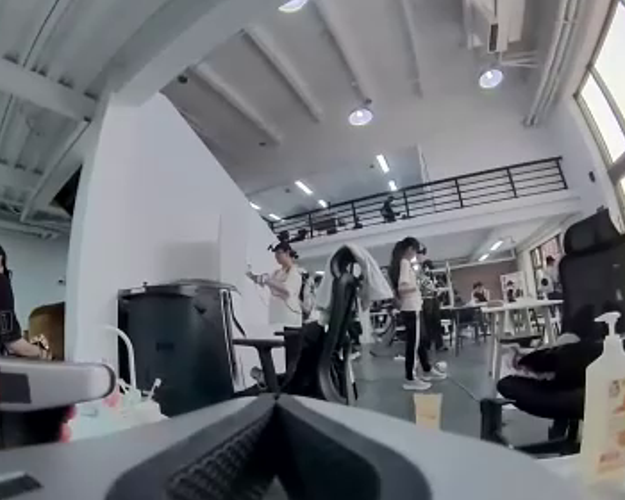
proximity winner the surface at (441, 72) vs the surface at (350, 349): the surface at (350, 349)
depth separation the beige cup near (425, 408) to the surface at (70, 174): 5.5 ft
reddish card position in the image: can't see any reddish card
